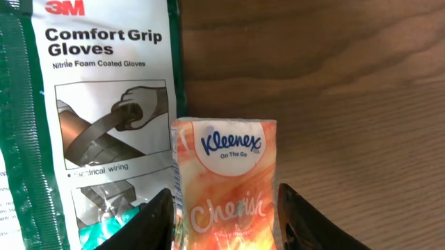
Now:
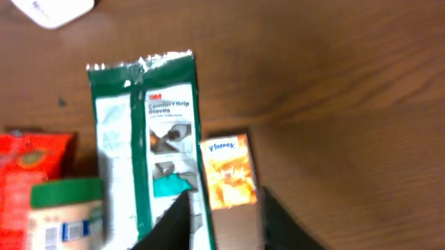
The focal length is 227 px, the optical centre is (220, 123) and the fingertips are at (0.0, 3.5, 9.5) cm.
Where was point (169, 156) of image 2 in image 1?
[118, 168]
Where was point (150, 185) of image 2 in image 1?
[71, 238]
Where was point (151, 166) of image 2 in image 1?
[69, 195]
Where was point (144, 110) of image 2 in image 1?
[32, 39]
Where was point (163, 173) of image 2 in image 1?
[106, 211]
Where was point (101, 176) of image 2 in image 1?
out of view
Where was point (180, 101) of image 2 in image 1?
[139, 27]
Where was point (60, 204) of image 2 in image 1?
out of view
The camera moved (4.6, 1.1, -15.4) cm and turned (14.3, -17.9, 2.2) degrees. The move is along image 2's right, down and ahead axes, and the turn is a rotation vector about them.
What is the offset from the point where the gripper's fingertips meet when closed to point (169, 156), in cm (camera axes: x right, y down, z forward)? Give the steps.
In image 1: (118, 168)
Lens distortion: small
Corrected for the turn = (118, 168) rotated by (-14.3, 17.9, -2.2) degrees = (193, 227)
Parallax in y = 227 - 156 = 71 px
Pixels from centre = 227 - 123 = 104 px
Depth = (focal length * move down - pixels from centre * move ahead) / parallax = (227 * 1.1 - 104 * (-15.4)) / 71 = (249.7 - (-1601.6)) / 71 = 1851.3 / 71 = 26.1 cm
Right of the camera = (x - centre x) * depth / focal length = (169 - 220) * 26.1 / 227 = -5.9 cm
Down from the camera = (y - centre y) * depth / focal length = (156 - 123) * 26.1 / 227 = 3.8 cm
Offset = (right, down, depth) - fingertips = (-5.9, 3.8, 26.1) - (0.0, 3.5, 9.5) = (-5.9, 0.3, 16.6) cm
Would the fingertips close on that exact spot? no
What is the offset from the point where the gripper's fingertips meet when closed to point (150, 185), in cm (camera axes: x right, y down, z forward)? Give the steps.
In image 1: (71, 238)
Lens distortion: small
Corrected for the turn = (71, 238) rotated by (-14.3, 17.9, -2.2) degrees = (148, 301)
Parallax in y = 301 - 185 = 116 px
Pixels from centre = 301 - 123 = 178 px
Depth = (focal length * move down - pixels from centre * move ahead) / parallax = (227 * 1.1 - 178 * (-15.4)) / 116 = (249.7 - (-2741.2)) / 116 = 2990.9 / 116 = 25.8 cm
Right of the camera = (x - centre x) * depth / focal length = (150 - 220) * 25.8 / 227 = -8.0 cm
Down from the camera = (y - centre y) * depth / focal length = (185 - 123) * 25.8 / 227 = 7.0 cm
Offset = (right, down, depth) - fingertips = (-8.0, 7.0, 25.8) - (0.0, 3.5, 9.5) = (-8.0, 3.5, 16.3) cm
Would the fingertips close on that exact spot? no
